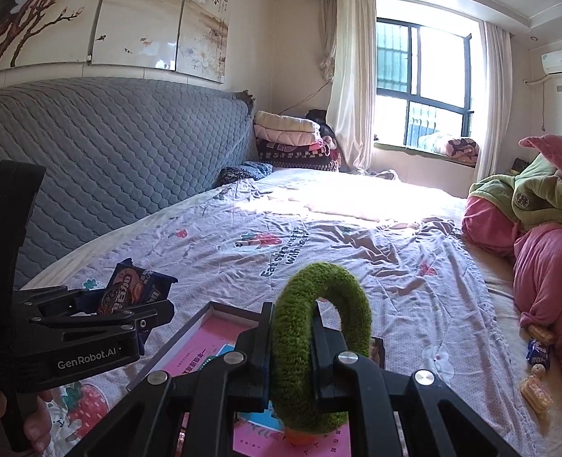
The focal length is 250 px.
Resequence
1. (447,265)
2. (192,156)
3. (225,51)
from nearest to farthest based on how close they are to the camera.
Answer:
(447,265) → (192,156) → (225,51)

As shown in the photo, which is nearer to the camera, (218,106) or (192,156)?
(192,156)

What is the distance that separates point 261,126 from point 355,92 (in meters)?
1.179

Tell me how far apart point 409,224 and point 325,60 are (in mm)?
2366

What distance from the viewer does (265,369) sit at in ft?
0.226

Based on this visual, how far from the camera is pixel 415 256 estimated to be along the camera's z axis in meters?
0.608

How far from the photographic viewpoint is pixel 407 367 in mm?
301

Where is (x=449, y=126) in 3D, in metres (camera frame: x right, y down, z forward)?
(2.309, -1.482, 2.700)

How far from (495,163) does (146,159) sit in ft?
10.118

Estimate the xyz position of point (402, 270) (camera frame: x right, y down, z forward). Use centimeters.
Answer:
(29.3, 9.9, 55.0)

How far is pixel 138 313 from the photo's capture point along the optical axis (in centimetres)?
13.9

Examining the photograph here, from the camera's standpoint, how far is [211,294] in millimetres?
475

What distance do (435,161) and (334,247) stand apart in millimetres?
2467

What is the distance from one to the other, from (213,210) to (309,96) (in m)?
2.232

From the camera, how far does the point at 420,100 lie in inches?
106.47

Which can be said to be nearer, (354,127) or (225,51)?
(225,51)

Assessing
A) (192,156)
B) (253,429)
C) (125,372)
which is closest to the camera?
(253,429)

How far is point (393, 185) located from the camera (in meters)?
1.362

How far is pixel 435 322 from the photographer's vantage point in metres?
0.386

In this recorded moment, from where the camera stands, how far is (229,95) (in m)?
1.621

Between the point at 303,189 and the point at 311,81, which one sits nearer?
the point at 303,189

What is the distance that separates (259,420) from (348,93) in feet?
8.923

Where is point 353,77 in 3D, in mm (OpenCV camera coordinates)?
(732, -1599, 2197)
